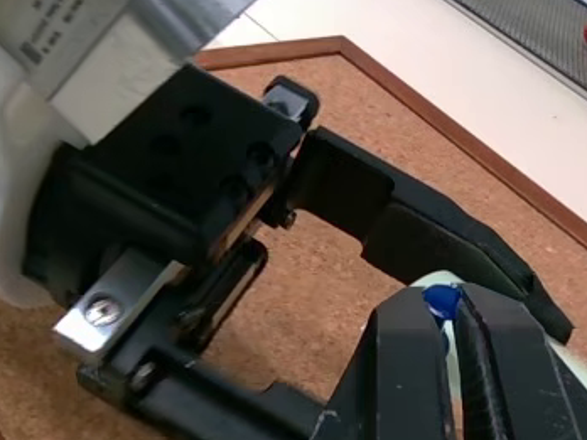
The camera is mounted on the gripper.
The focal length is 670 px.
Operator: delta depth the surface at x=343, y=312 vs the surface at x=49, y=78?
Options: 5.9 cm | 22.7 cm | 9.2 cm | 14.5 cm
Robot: 14.5 cm
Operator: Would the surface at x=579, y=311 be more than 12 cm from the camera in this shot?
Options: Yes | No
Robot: Yes
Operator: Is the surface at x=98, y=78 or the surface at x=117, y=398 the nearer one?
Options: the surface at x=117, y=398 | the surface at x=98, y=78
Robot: the surface at x=98, y=78
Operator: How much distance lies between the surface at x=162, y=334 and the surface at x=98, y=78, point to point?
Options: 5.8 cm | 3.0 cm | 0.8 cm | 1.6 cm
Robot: 5.8 cm
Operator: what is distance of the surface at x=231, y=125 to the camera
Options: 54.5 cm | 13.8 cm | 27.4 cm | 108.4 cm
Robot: 13.8 cm
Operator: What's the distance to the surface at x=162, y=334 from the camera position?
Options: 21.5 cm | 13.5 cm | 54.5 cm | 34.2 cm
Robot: 13.5 cm
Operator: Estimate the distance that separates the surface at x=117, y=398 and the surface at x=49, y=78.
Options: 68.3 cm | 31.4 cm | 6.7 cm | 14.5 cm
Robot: 6.7 cm
